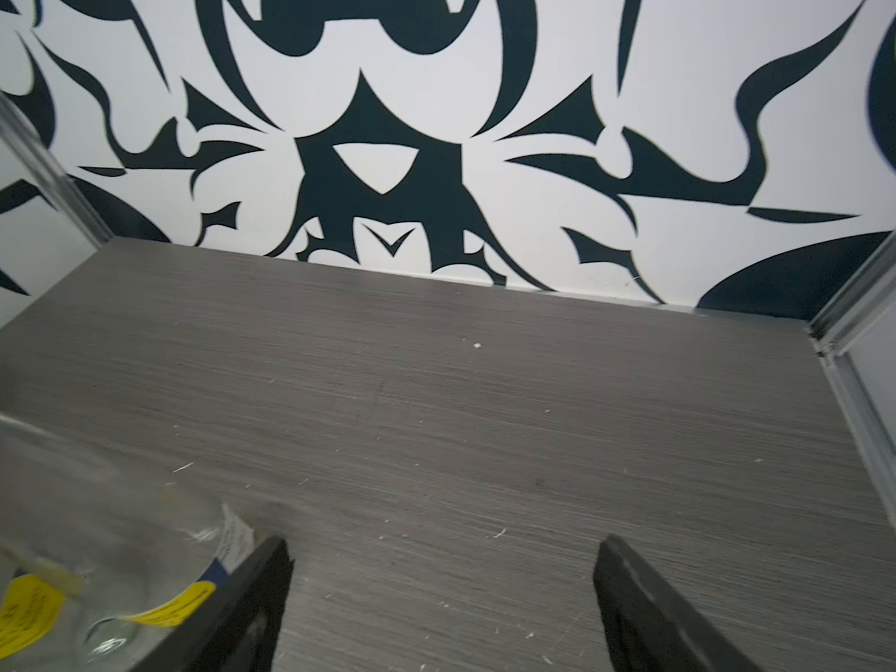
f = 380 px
What translation, sideways and vertical only, points the jaws at the yellow label at x=26, y=617, in millimetres?
Answer: Left: 268 millimetres; down: 165 millimetres.
What's the distance from my viewpoint to the yellow label at x=26, y=617, in millimetres?
Answer: Roughly 236 millimetres.
